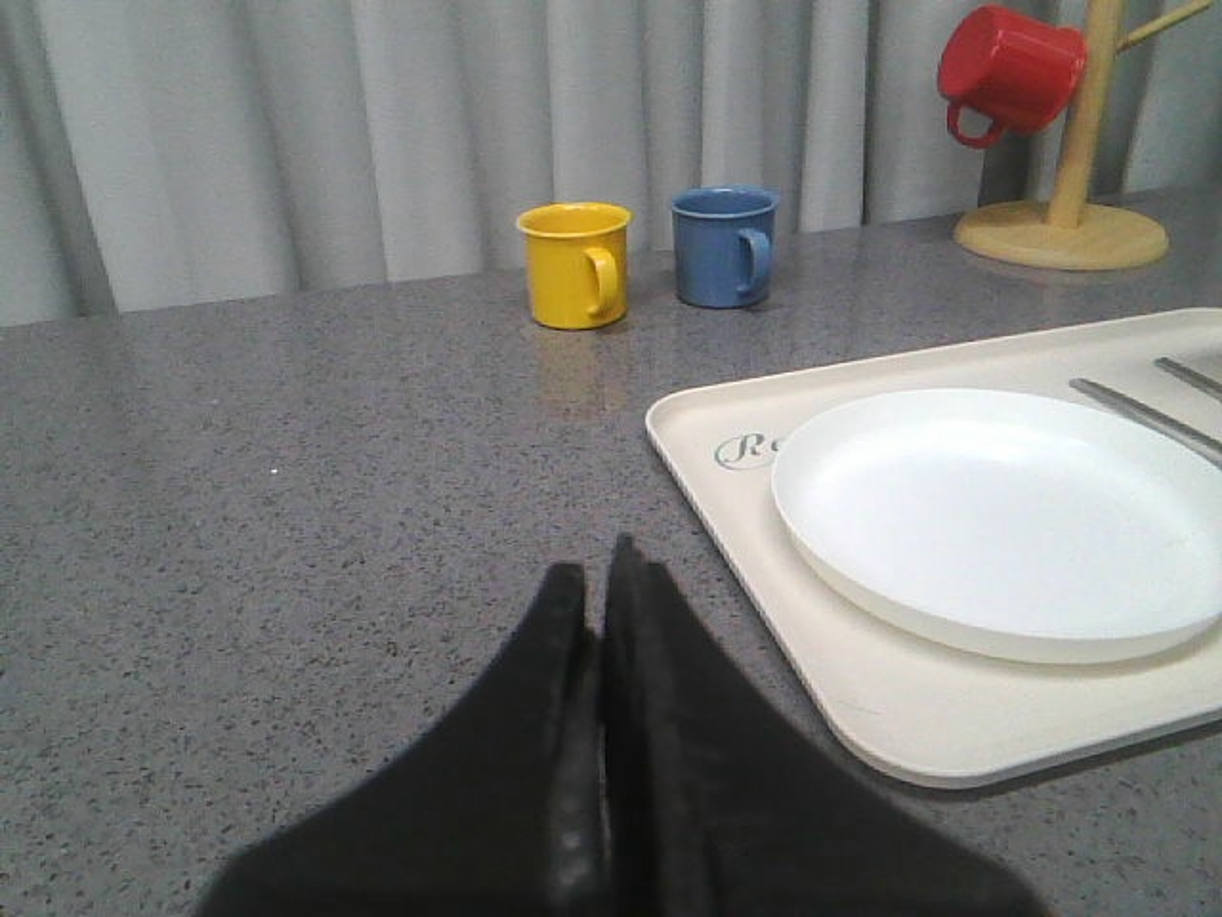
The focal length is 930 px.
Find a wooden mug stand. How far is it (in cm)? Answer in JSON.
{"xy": [1066, 234], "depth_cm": 72.6}
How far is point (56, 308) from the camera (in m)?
0.70
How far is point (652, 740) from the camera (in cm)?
8.0
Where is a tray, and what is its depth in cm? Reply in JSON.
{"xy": [936, 715], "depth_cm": 31.0}
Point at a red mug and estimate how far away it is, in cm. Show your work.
Position in the image: (1012, 67)
Opposite edges: (942, 63), (1068, 101)
Size in the image = sqrt((1068 - 942)^2 + (101 - 63)^2) = 132 px
Real size: about 9.2 cm
Depth = focal length * real size / size in the image = 930 * 9.2 / 132 = 64.8 cm
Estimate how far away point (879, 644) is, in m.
0.34
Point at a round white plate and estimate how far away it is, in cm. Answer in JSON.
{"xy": [1003, 524], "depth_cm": 40.2}
